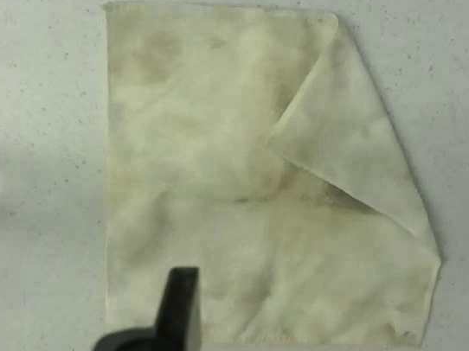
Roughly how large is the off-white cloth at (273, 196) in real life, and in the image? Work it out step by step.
Real size ≈ 28.4 cm
Edge pixels: (273, 10), (273, 341)
Size in pixels = 341 - 10 = 331 px
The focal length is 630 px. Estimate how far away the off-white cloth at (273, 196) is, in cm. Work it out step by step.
Depth = focal length * real size / size in pixels = 630 * 28.4 / 331 = 54.1 cm
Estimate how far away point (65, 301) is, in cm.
55.0
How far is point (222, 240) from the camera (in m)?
0.53
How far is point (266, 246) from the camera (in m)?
0.53
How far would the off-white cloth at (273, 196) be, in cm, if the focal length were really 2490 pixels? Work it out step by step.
Depth = focal length * real size / size in pixels = 2490 * 28.4 / 331 = 213.6 cm
